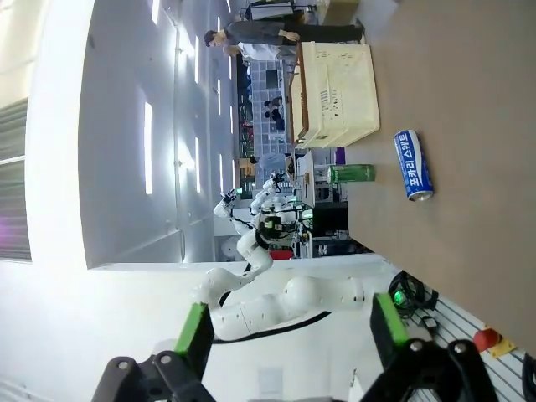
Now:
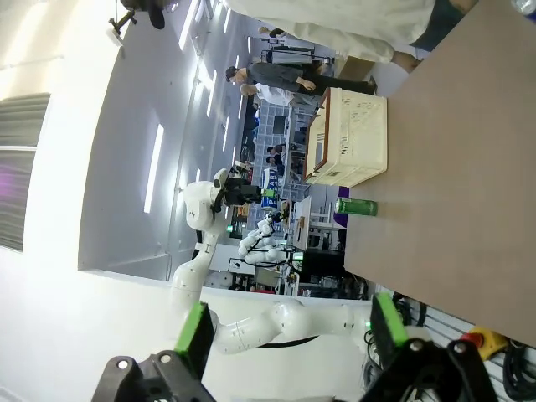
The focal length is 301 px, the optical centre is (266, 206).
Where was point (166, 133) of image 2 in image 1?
[154, 109]
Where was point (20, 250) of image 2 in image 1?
[30, 260]
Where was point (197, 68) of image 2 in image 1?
[176, 38]
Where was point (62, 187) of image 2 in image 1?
[57, 189]
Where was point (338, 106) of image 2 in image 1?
[314, 64]
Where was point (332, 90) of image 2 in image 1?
[303, 45]
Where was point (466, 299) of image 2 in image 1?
[479, 296]
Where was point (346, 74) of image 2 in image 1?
[331, 19]
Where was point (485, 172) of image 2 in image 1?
[497, 139]
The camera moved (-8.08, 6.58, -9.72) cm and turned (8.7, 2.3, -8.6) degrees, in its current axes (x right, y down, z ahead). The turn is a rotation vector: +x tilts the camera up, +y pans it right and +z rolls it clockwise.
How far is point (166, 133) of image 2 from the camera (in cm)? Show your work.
Match in image 1: (154, 109)
Lens distortion: too large to triangulate
Estimated depth ≈ 361.7 cm
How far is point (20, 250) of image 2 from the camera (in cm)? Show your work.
Match in image 1: (30, 260)
Lens distortion: too large to triangulate
Estimated depth ≈ 202.0 cm
